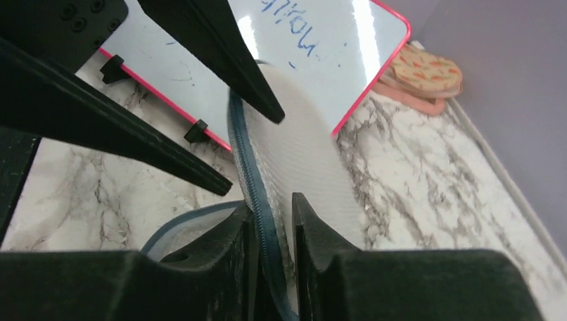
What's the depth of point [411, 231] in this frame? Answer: It's roughly 41.7 cm from the lens.
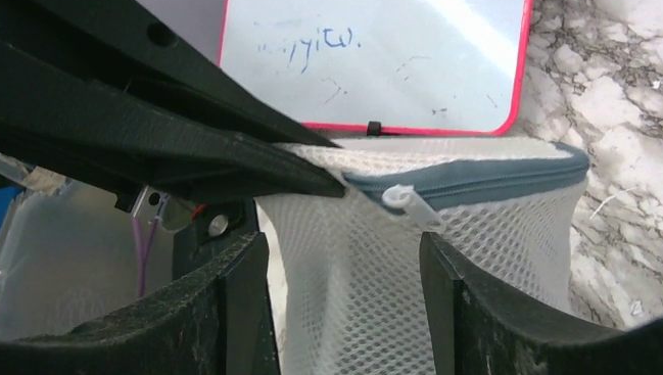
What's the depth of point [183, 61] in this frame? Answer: It's roughly 15.5 cm from the lens.
